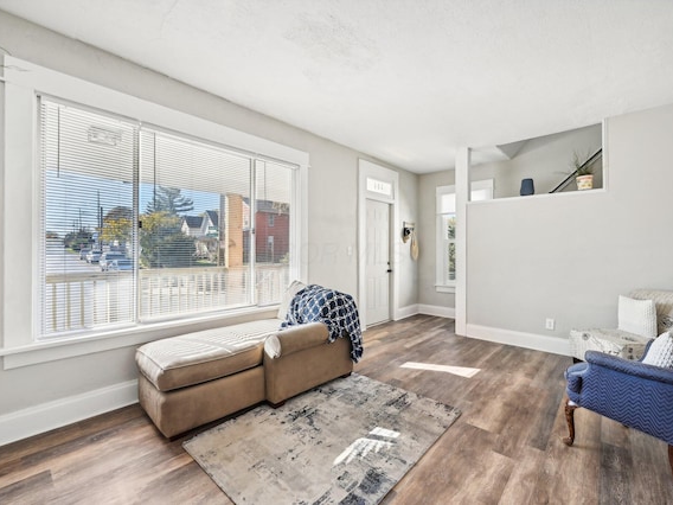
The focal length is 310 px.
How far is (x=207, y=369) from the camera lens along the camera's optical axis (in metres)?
2.06

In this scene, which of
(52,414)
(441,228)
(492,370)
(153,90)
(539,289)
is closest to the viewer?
(52,414)

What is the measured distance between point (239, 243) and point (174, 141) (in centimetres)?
108

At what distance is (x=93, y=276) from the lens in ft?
7.45

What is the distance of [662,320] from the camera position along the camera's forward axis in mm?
2911

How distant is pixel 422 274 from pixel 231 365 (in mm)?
4453

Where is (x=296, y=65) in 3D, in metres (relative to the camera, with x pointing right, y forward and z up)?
(-0.31, 2.43, 1.45)

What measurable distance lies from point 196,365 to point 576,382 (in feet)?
7.63

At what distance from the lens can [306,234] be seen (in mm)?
3743

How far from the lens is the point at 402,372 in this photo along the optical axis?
10.2 feet

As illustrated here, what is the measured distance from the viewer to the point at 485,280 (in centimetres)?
426

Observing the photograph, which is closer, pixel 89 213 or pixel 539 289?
pixel 89 213

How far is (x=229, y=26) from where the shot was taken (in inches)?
78.8

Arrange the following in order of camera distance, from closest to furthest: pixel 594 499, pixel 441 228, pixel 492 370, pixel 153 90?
pixel 594 499, pixel 153 90, pixel 492 370, pixel 441 228

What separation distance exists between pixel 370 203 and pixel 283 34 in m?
3.03

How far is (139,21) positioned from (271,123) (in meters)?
1.54

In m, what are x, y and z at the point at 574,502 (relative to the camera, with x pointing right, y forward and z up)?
(1.13, 1.51, -1.18)

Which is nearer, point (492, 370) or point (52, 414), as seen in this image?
point (52, 414)

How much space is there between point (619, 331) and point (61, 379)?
4650 millimetres

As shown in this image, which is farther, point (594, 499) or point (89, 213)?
point (89, 213)

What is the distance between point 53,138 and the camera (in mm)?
2104

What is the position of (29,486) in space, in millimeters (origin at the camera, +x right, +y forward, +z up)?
(-1556, 1557, -1182)

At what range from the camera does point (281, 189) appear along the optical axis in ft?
11.8
